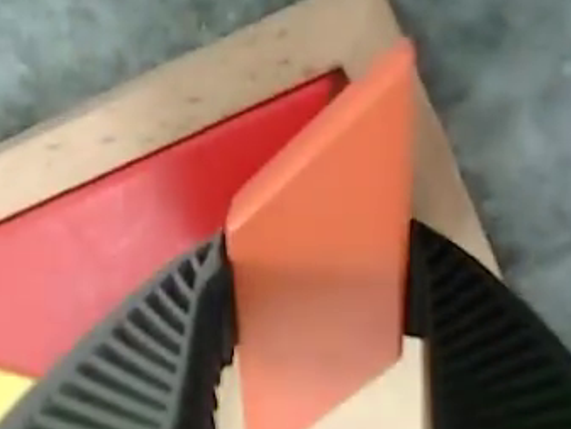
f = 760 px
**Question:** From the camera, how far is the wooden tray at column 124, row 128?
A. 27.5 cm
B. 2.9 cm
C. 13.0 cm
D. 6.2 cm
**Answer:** C. 13.0 cm

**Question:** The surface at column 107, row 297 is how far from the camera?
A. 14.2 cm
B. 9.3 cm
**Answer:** A. 14.2 cm

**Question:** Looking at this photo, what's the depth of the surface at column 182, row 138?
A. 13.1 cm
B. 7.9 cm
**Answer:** A. 13.1 cm

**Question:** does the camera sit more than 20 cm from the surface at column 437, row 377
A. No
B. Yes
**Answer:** A. No

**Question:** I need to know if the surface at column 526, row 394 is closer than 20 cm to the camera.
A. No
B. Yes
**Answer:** B. Yes

